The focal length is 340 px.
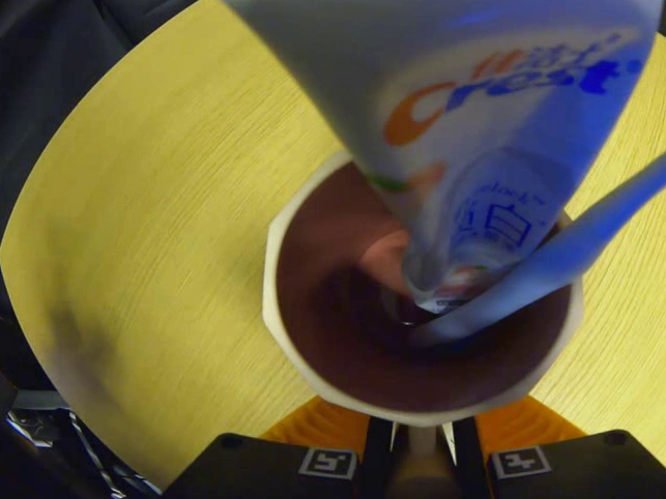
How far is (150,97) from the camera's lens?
260mm

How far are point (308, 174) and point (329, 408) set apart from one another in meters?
0.146

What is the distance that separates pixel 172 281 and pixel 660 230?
12.54 inches

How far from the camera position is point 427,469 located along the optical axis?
7.0 cm

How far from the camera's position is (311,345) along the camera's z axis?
0.262 ft

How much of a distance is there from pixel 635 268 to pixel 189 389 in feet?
0.950

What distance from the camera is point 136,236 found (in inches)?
8.69

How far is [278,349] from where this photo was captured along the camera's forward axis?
17.8cm

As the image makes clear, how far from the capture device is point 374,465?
0.069 m

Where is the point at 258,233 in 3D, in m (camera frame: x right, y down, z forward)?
(-0.045, -0.010, 0.195)

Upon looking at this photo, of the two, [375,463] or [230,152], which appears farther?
[230,152]

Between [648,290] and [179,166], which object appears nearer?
[648,290]

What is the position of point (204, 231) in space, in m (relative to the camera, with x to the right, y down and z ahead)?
(-0.084, -0.011, 0.205)

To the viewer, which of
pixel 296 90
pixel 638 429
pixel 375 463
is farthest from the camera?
pixel 296 90

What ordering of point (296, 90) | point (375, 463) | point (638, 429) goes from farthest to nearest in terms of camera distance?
point (296, 90)
point (638, 429)
point (375, 463)

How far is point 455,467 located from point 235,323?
0.488 ft

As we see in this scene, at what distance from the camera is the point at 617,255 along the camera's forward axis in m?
0.140

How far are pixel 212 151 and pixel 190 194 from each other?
1.46 inches

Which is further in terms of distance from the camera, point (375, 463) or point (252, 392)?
point (252, 392)

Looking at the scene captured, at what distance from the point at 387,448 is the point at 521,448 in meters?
0.036

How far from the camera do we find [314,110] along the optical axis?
207 mm

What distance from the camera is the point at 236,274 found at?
193 mm

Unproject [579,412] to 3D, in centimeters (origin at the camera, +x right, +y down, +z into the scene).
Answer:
(12.9, 11.2, 12.9)
